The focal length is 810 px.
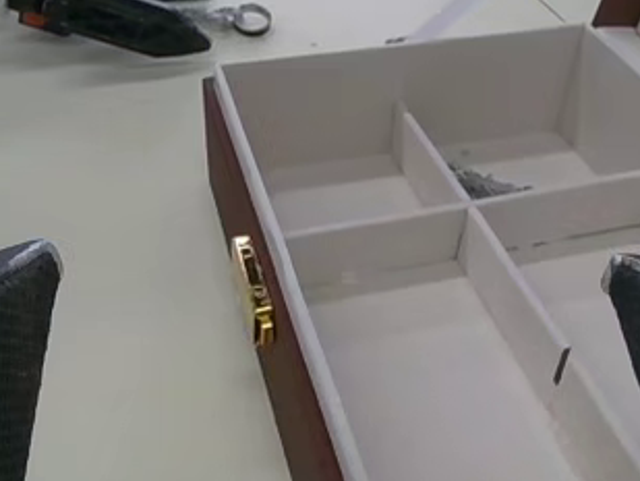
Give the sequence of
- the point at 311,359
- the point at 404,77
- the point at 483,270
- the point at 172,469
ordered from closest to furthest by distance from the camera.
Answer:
1. the point at 311,359
2. the point at 172,469
3. the point at 483,270
4. the point at 404,77

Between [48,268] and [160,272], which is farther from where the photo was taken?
[160,272]

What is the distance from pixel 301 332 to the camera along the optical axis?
21.2 cm

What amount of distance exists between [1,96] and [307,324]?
252 mm

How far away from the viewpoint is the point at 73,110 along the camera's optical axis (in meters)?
0.381

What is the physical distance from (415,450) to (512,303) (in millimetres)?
60

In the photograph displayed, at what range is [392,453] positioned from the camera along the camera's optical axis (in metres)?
0.247

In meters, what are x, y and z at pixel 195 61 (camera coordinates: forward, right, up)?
(0.418, -0.066, 0.093)

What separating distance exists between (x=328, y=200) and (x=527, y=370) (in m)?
0.110

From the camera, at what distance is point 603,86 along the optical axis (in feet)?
1.108

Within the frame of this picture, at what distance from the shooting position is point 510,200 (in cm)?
29.9

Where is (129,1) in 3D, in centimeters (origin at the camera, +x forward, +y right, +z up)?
(39.9, -9.7, 12.0)

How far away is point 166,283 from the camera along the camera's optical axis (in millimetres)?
296

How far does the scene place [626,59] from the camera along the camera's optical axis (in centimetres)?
32.3

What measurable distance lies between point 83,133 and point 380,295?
165mm

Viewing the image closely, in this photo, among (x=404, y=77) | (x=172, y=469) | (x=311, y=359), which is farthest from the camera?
(x=404, y=77)

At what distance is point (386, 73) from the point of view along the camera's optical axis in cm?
33.0

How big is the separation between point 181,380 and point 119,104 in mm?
173

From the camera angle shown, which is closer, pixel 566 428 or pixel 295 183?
pixel 566 428

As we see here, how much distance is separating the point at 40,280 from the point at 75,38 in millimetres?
371

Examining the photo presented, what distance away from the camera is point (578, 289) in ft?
0.996

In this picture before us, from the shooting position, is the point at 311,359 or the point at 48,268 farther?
the point at 311,359

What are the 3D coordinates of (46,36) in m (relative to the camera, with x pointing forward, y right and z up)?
(0.434, -0.152, 0.112)
